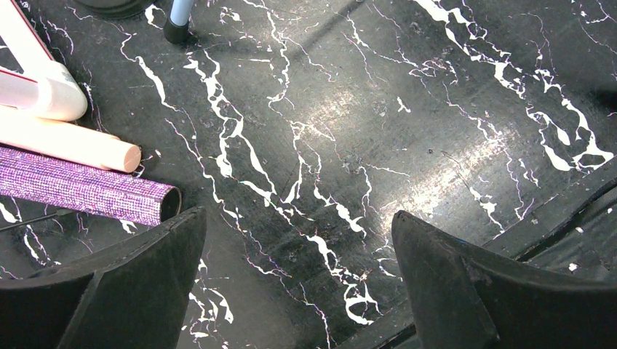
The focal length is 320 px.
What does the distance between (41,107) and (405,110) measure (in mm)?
292

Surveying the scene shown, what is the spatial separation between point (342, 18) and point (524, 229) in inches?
9.06

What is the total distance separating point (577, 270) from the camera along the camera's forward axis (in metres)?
0.249

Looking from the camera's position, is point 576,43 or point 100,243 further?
point 100,243

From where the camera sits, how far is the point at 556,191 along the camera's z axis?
248 millimetres

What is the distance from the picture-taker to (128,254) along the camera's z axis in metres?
0.088

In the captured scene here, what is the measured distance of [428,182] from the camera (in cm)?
25.9

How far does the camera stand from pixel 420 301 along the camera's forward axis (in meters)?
0.114

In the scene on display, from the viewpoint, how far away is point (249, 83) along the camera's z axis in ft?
0.901

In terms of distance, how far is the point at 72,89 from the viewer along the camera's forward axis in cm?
27.0

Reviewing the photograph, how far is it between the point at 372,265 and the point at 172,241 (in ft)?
0.635

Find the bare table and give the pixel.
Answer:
(378, 131)

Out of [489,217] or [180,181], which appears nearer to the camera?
[489,217]

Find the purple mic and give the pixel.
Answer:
(87,190)

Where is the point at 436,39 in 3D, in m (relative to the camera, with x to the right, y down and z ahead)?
(0.110, -0.113, 0.256)

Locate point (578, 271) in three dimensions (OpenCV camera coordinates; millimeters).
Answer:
(221, 76, 249)

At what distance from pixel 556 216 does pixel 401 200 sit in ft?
0.407

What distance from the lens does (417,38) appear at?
0.846 ft
